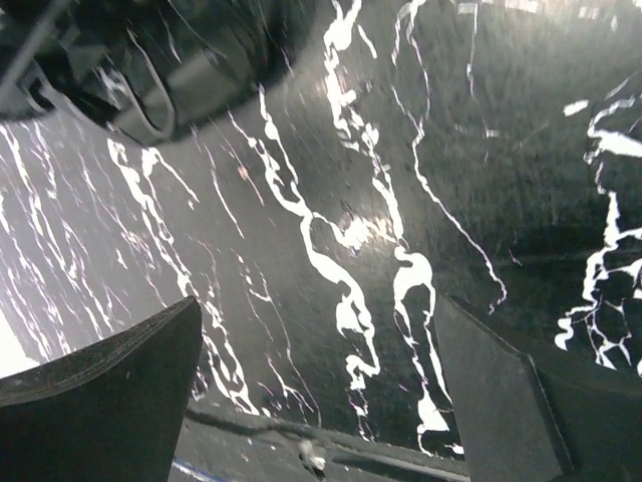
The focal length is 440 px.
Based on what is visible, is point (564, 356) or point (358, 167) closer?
point (564, 356)

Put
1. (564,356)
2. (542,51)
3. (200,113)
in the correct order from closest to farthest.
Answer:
(564,356), (542,51), (200,113)

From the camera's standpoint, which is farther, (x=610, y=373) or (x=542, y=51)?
(x=542, y=51)

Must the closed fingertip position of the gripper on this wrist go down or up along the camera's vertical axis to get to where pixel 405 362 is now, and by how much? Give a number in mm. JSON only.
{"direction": "down", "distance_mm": 37}

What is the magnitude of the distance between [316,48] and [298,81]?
16 millimetres

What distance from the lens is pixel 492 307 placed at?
167 mm

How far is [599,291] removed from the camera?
0.14 meters

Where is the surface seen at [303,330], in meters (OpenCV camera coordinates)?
(-0.010, 0.050, 0.244)

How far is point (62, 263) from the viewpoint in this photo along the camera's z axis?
1.448 feet

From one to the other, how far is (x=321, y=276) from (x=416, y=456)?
0.11 m

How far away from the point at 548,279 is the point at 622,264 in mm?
23

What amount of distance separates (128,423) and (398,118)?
13.0cm

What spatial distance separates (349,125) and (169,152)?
0.13 m

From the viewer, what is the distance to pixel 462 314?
0.385 ft

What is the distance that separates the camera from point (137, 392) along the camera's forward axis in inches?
3.72

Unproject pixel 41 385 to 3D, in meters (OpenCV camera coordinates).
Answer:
(-0.047, 0.024, 0.072)

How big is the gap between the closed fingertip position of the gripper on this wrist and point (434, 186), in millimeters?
61

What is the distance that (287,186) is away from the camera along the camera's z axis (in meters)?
0.21

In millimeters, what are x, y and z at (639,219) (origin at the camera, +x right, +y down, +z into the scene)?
(95, -6, 127)

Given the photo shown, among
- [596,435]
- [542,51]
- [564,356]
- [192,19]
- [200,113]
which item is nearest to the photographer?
[596,435]

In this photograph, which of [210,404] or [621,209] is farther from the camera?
[210,404]

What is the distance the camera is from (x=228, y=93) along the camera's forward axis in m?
0.19

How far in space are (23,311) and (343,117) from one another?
2.069 ft

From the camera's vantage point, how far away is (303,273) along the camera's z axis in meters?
0.23

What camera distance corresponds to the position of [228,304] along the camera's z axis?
0.28 meters

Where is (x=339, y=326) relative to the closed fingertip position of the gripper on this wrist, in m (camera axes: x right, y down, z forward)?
(0.010, 0.024, 0.075)

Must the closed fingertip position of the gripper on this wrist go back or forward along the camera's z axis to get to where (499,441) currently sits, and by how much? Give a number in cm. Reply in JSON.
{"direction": "back", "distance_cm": 5.5}
